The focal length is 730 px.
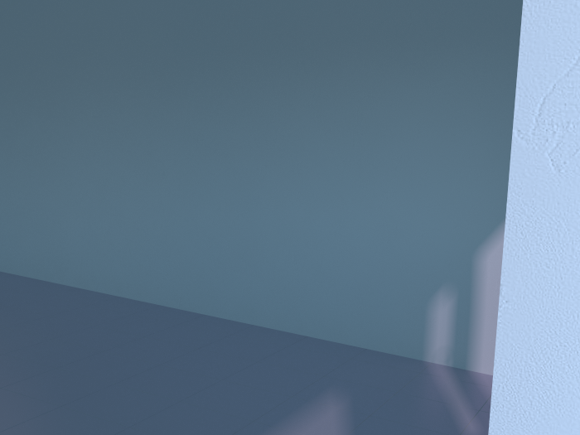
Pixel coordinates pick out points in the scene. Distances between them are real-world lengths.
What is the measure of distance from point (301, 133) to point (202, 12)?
1119 millimetres

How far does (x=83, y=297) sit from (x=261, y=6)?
2.36 meters

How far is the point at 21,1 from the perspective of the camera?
5575 millimetres

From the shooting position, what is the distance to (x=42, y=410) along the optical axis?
3111mm

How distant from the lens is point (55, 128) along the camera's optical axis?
5.43 metres

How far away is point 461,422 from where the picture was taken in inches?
127

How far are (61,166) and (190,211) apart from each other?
1.26m

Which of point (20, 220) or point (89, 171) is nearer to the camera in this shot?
point (89, 171)

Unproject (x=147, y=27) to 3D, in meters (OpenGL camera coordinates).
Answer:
(-0.97, 1.30, -5.00)

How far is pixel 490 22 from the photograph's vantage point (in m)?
3.95

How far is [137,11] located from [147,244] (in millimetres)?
1617

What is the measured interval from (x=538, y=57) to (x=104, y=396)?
303 cm

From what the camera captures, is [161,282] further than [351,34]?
Yes

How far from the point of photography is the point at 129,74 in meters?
5.05

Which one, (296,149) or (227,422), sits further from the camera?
(296,149)

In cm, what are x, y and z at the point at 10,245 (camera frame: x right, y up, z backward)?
(-227, -23, -582)

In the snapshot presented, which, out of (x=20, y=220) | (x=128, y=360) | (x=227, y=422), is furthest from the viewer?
(x=20, y=220)

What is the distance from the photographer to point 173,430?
2.98 meters

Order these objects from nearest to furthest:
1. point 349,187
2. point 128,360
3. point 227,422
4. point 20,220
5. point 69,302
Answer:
point 227,422 < point 128,360 < point 349,187 < point 69,302 < point 20,220

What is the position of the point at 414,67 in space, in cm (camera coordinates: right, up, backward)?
(69, 83, -412)

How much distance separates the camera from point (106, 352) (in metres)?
3.95

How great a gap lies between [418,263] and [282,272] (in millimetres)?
871

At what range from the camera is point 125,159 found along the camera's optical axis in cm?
509
